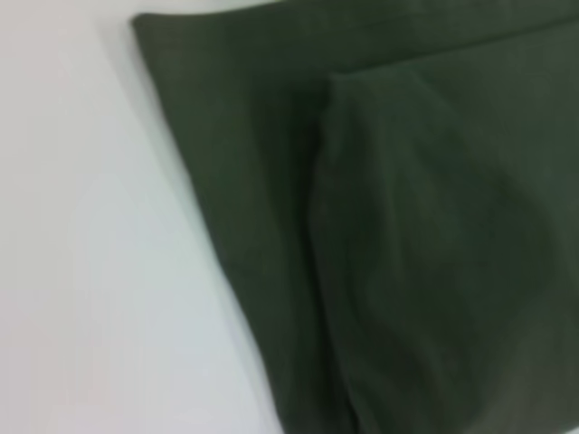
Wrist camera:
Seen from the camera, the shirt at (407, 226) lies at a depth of 24.8 cm.
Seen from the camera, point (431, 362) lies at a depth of 23.9 cm.
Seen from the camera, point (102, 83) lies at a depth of 22.4 cm.
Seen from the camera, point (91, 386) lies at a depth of 20.0 cm.
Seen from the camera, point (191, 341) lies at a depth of 21.5 cm.
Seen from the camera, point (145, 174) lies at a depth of 22.3 cm.
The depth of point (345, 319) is 23.6 cm.
